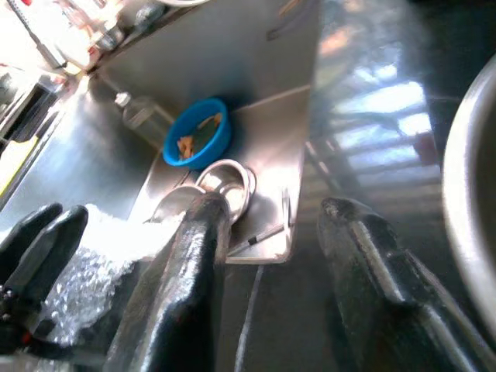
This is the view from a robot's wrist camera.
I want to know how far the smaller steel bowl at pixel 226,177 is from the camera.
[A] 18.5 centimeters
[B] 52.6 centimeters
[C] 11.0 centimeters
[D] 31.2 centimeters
[B]
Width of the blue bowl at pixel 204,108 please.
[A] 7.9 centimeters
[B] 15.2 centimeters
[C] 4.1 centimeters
[B]
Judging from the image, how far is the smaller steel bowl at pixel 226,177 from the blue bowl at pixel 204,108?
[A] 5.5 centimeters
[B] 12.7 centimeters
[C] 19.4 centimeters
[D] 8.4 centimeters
[C]
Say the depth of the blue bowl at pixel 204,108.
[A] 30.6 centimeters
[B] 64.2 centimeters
[B]
